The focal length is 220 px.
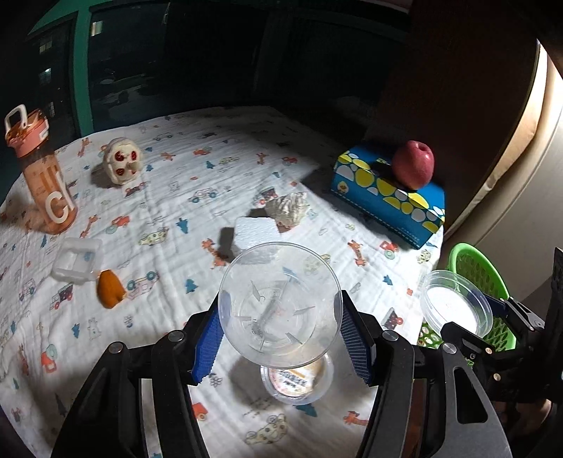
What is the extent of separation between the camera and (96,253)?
0.232 metres

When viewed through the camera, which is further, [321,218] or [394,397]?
[321,218]

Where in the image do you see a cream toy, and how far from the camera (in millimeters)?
(121,160), 286 millimeters

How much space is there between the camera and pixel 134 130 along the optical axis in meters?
0.419

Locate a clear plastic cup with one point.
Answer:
(279, 304)

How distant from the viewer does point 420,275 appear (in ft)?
1.035

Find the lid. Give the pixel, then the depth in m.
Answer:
(455, 303), 0.167 m

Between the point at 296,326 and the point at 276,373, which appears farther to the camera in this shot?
the point at 276,373

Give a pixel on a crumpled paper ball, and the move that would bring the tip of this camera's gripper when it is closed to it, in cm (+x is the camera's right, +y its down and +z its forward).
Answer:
(287, 208), offset (0.9, -7.9, 17.2)

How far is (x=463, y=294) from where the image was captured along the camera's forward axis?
0.570 feet

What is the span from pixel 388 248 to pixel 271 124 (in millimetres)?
502

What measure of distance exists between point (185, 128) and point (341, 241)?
0.504 m

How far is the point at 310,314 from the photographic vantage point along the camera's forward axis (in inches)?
4.22

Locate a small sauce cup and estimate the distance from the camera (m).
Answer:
[297,382], 0.174 m

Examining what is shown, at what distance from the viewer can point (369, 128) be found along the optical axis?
443 millimetres

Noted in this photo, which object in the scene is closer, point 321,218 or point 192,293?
point 192,293

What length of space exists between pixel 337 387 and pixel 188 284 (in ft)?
0.697

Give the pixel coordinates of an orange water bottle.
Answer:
(44, 175)

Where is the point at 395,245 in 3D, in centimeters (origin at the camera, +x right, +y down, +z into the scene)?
(20.5, 1.1, 35.2)

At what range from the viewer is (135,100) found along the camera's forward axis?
1.282ft

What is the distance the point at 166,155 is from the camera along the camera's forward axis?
0.408 meters

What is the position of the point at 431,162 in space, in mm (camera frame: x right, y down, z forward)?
(258, -133, 289)

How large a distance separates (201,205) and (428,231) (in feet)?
1.297
